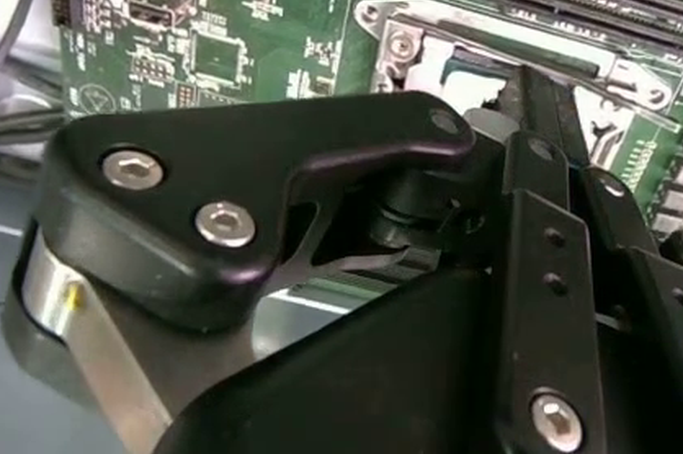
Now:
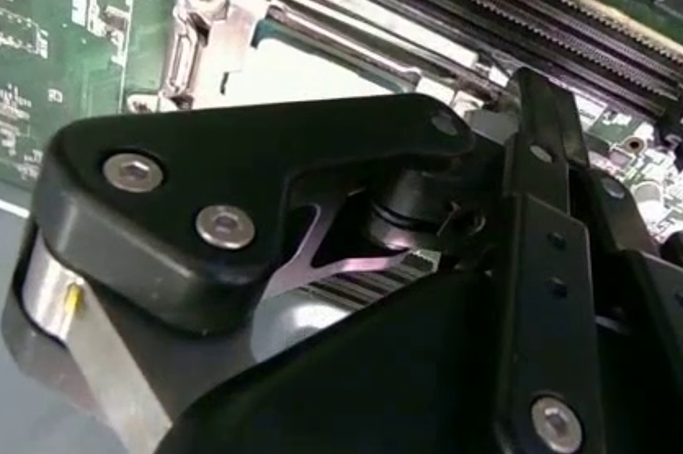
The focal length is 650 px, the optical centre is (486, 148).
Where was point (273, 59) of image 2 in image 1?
[458, 90]
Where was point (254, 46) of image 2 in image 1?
[442, 83]
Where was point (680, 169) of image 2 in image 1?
out of view
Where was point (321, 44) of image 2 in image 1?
[493, 71]
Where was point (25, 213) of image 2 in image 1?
hidden
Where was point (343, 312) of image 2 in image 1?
hidden
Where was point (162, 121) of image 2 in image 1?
on the gripper
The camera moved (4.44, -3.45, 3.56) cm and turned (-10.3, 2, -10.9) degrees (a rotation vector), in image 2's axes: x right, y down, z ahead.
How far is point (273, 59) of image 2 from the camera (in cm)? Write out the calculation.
Match in image 1: (458, 90)
Lens distortion: small
With the camera's turn undone = (458, 90) rotated by (10.3, -2, 10.9) degrees = (457, -37)
Parallax in x = 457 - 273 = 184 px
Pixels from centre = 457 - 486 = -29 px
Depth = (focal length * move right - pixels from centre * move ahead) / parallax = (650 * 4.44 - (-29) * 3.56) / 184 = (2886 - (-103.24)) / 184 = 2989.24 / 184 = 16.2 cm
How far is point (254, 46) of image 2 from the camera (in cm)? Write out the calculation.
Match in image 1: (442, 83)
Lens distortion: small
With the camera's turn undone = (442, 83) rotated by (10.3, -2, 10.9) degrees = (442, -48)
Parallax in x = 442 - 254 = 188 px
Pixels from centre = 442 - 486 = -44 px
Depth = (focal length * move right - pixels from centre * move ahead) / parallax = (650 * 4.44 - (-44) * 3.56) / 188 = (2886 - (-156.64)) / 188 = 3042.64 / 188 = 16.2 cm
